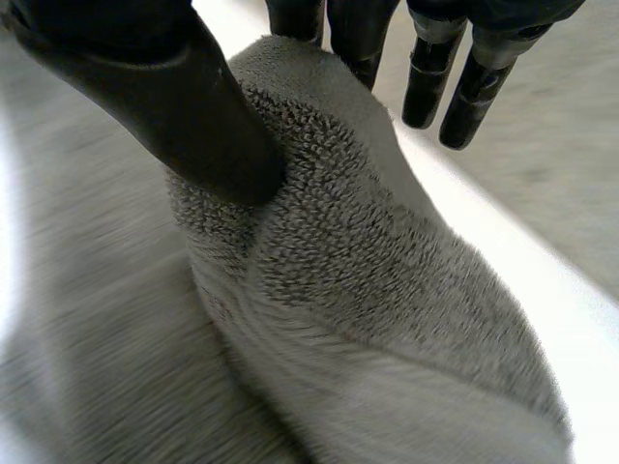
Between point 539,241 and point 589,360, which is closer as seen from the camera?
point 589,360

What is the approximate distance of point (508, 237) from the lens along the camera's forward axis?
1.749ft

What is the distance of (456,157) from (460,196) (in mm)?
122

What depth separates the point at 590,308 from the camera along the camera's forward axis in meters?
0.47

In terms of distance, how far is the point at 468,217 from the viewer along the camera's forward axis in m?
0.51

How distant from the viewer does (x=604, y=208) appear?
540mm

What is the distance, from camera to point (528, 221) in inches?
23.69

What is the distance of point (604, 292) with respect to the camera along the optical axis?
0.56 meters

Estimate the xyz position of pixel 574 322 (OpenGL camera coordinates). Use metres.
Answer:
(0.294, -0.102, -0.413)

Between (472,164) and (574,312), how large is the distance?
29.1cm

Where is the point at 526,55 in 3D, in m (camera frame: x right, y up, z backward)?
(0.330, 0.260, -0.565)

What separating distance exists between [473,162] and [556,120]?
0.13 m

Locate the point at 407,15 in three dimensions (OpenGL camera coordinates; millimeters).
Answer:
(178, 373, -661)

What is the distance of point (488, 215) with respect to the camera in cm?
56.5

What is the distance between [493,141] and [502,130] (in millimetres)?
20

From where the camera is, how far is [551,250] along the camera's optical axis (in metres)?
0.59

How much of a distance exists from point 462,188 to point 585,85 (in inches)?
8.31

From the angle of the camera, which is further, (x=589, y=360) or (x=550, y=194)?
(x=550, y=194)

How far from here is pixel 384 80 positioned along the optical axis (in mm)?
709

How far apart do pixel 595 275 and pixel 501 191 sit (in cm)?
18.1
